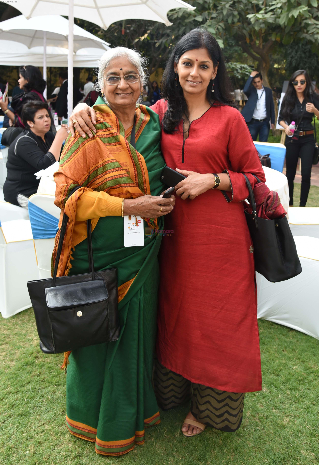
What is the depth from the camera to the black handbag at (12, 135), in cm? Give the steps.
Edges: (20, 126), (3, 145)
Actual size across the view ≈ 30.3 cm
Apparent size = sqrt((20 - 3)^2 + (145 - 126)^2) = 25 px
Focal length ≈ 390 px
Depth = focal length * actual size / apparent size = 390 * 30.3 / 25 = 472.7 cm
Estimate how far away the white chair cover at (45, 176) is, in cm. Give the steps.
Edges: (56, 161), (52, 195)
Actual size across the view ≈ 24.5 cm
Apparent size = sqrt((56 - 52)^2 + (195 - 161)^2) = 34 px
Depth = focal length * actual size / apparent size = 390 * 24.5 / 34 = 281.0 cm
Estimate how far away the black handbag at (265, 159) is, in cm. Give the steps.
Edges: (257, 151), (270, 167)
Actual size across the view ≈ 24.8 cm
Apparent size = sqrt((270 - 257)^2 + (167 - 151)^2) = 21 px
Depth = focal length * actual size / apparent size = 390 * 24.8 / 21 = 460.6 cm
